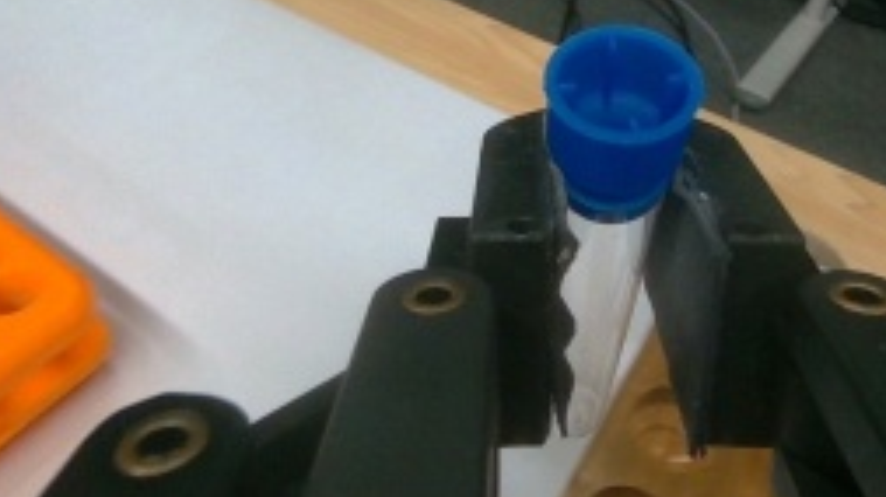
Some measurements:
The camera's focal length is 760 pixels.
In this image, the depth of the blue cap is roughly 3 in.
